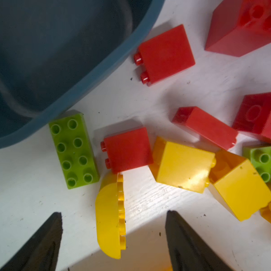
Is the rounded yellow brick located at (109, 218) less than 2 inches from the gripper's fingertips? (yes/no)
Yes
